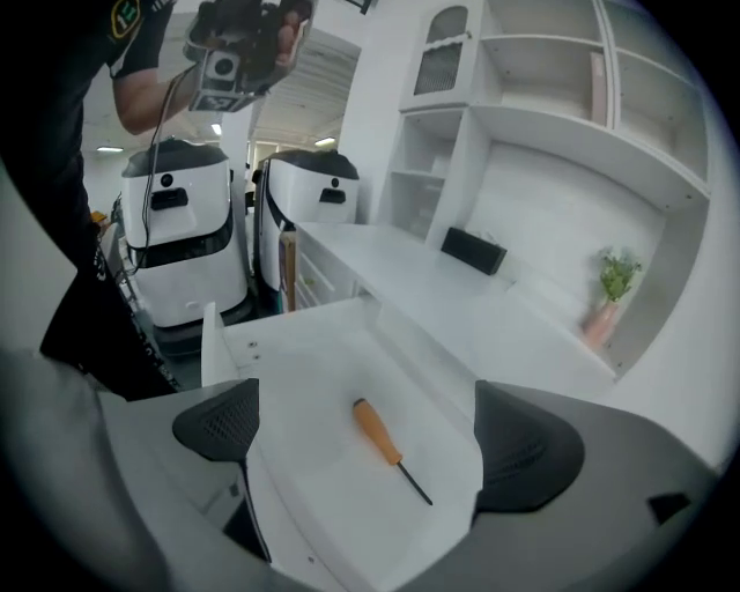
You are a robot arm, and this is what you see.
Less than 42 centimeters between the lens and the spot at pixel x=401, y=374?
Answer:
yes
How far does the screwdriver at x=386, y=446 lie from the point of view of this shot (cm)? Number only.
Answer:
19.0
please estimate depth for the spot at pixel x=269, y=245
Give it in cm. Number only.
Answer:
89.7
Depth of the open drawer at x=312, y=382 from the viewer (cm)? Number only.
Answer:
26.1
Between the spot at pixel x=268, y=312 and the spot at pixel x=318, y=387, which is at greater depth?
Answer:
spot at pixel x=268, y=312
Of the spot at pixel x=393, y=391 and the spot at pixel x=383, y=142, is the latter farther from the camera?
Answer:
yes
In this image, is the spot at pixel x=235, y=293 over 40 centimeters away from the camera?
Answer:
yes
